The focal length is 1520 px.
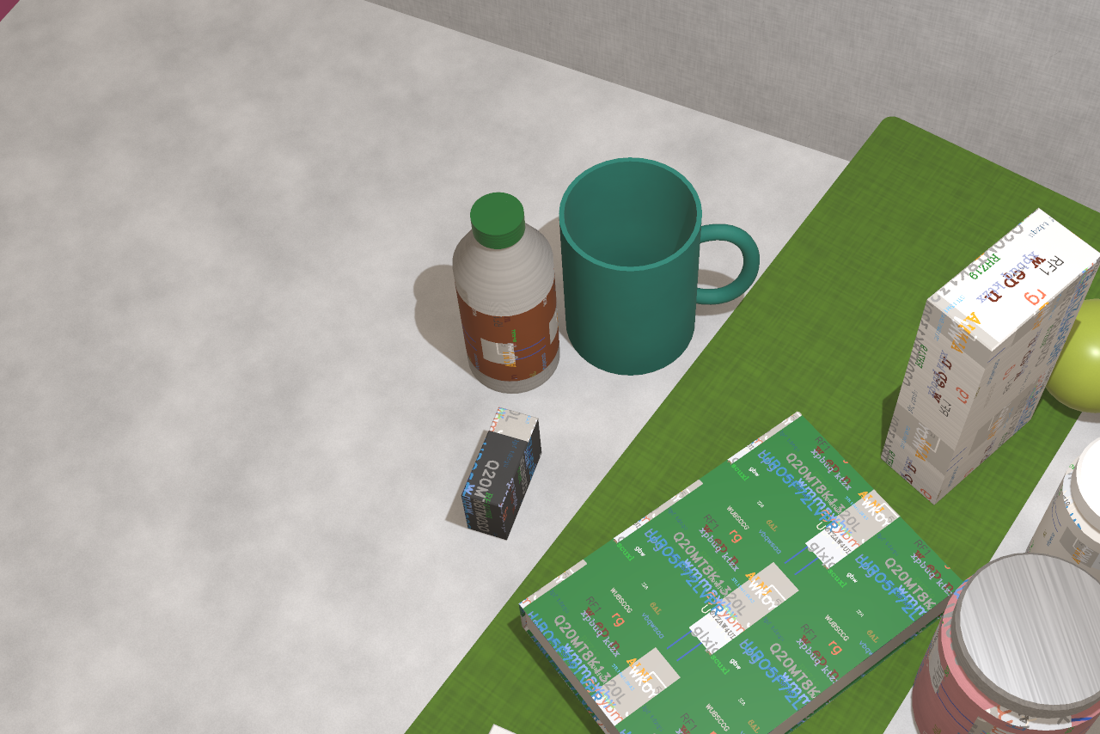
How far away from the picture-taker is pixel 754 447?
2.892 feet

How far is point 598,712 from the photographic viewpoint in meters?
0.824

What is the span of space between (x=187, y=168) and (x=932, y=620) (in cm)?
58.2

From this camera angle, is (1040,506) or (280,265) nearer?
(1040,506)

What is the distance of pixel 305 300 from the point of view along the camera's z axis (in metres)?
0.993

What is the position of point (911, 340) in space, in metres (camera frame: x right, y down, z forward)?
(0.227, -0.016, 0.955)

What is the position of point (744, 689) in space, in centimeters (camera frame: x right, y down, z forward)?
(10.3, 17.1, 80.4)

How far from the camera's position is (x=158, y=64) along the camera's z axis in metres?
1.111

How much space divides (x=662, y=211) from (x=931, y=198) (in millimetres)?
205

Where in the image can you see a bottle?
(507,297)

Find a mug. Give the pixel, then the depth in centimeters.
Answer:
[638,233], 95.7 centimeters

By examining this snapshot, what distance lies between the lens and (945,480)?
2.854 ft

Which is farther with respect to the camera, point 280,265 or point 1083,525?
point 280,265

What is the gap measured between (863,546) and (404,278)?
349 millimetres

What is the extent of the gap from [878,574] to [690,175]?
0.326 m

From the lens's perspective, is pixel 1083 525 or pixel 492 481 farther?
pixel 492 481

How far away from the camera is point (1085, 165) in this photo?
1.266m

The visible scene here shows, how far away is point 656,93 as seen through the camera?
4.732 ft

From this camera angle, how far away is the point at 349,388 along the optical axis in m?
0.955
